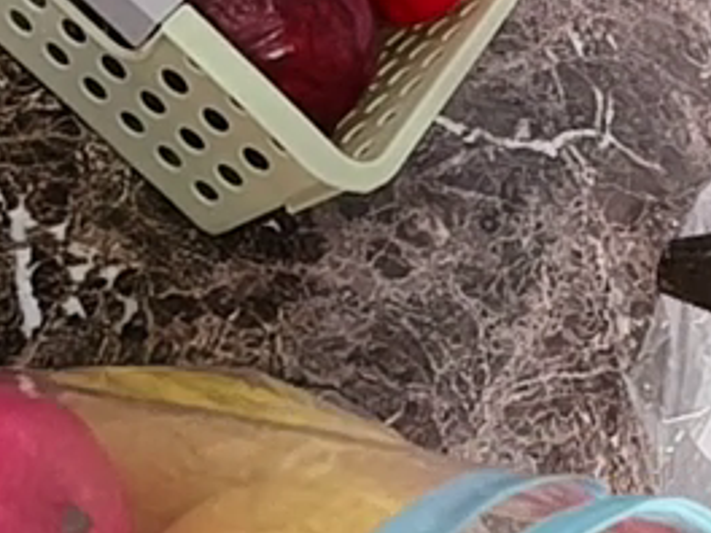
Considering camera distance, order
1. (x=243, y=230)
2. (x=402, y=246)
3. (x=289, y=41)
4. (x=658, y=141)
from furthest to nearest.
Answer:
(x=658, y=141), (x=402, y=246), (x=243, y=230), (x=289, y=41)

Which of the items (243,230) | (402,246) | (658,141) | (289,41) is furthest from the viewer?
(658,141)

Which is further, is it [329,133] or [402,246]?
[402,246]

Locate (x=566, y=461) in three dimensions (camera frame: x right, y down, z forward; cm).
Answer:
(8.7, 7.6, 36.4)

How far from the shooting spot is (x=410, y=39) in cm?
28.5

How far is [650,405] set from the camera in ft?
1.323

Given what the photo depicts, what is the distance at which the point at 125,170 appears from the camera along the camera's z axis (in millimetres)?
280

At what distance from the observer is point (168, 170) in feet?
0.876

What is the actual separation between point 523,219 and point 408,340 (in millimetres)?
86

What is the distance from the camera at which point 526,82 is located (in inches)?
15.93

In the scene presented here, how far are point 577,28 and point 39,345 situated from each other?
1.015 feet

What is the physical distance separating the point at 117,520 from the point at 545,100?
1.008 ft

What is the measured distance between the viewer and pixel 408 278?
336 mm

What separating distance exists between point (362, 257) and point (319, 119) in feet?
0.273

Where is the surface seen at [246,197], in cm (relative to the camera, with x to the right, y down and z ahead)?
(-3.0, -1.9, 25.9)

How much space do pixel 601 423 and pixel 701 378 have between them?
0.078m

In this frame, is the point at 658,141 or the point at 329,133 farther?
the point at 658,141

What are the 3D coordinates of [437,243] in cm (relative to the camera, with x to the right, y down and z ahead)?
(3.1, -0.9, 34.8)

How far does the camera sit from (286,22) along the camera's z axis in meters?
0.238

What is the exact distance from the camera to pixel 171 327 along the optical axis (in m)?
0.276

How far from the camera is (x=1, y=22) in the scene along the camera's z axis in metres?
0.249

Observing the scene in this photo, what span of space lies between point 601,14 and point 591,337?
0.175 metres

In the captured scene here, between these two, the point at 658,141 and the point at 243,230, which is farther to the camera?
the point at 658,141
